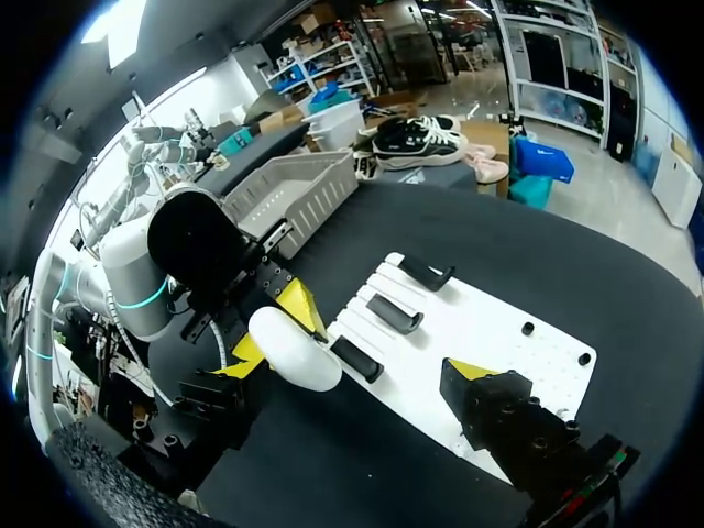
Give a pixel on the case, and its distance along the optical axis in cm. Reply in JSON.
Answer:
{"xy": [295, 349], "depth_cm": 9.9}

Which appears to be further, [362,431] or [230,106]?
[230,106]

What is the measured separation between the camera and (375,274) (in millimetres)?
304

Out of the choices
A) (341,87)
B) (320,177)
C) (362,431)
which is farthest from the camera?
(341,87)

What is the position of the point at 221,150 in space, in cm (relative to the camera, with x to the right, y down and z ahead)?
(-127.9, -119.4, 168.6)

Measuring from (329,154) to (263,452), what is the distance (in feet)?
1.774

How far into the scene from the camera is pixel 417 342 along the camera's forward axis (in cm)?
23.2

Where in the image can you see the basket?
(297, 187)

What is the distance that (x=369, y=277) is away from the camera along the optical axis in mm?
314

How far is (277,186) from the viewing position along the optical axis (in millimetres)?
634

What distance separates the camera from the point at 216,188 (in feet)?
3.515

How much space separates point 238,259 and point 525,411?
196 mm

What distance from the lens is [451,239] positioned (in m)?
0.301

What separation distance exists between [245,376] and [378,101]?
2999mm

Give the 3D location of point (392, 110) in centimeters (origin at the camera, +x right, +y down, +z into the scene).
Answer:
(39.5, -186.4, 210.6)

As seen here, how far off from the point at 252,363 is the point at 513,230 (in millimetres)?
337

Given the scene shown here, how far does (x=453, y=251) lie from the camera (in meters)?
0.288

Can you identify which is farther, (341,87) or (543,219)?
(341,87)

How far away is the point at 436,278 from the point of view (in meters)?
0.244
